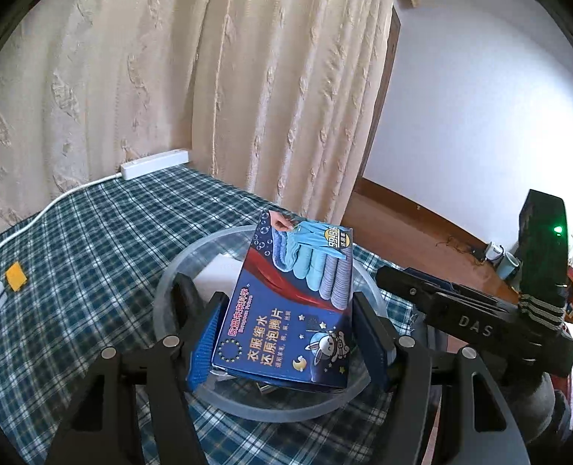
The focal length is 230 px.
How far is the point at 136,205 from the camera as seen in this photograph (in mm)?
335

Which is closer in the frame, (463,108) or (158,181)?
(158,181)

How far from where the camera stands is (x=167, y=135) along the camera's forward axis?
1.556 feet

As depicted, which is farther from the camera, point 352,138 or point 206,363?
point 352,138

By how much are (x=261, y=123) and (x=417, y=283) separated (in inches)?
21.94

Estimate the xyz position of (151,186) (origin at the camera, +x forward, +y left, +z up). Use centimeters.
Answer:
(39.7, 27.2, 9.4)

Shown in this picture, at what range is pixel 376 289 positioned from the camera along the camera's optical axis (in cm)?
23.2

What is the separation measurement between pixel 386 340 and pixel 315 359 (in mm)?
30

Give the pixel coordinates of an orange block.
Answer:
[15, 282]

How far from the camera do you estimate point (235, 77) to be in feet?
1.53

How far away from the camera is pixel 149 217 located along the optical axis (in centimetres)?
31.8

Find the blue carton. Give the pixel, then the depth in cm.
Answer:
(291, 308), 9.9 cm

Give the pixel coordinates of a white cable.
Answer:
(55, 201)

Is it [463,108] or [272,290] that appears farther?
[463,108]

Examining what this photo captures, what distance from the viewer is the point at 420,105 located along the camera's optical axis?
1.82 metres

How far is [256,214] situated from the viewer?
37.1cm

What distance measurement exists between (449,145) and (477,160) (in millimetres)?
370

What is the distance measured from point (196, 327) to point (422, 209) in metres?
2.74

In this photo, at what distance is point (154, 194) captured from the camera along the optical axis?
373 mm

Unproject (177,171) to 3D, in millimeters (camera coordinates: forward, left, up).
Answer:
(463, 247, 138)
